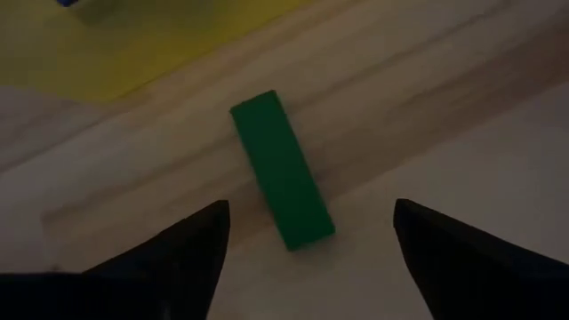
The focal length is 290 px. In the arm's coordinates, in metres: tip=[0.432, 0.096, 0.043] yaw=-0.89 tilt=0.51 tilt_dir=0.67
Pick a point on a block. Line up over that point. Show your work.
Block: at (282, 169)
Going straight down, the gripper lands at: (307, 212)
Offset right in the picture ~ -0.013 m
Offset up in the picture ~ 0.021 m
Picture right, in the arm's axes = (cos(yaw), sin(yaw)) = (cos(-0.89), sin(-0.89)) = (0.629, -0.777)
Picture up, in the arm's axes = (-sin(yaw), cos(yaw)) = (0.777, 0.629)
Move = offset right * picture right + offset up * picture up = -0.013 * (0.629, -0.777) + 0.021 * (0.777, 0.629) = (0.008, 0.023) m
Goal = tip + move = (0.432, 0.096) + (0.008, 0.023) = (0.440, 0.119) m
Distance to move = sqrt(0.008**2 + 0.023**2) = 0.024 m
Already lined up (within 0.02 m)? 0.024 >= 0.02, so no
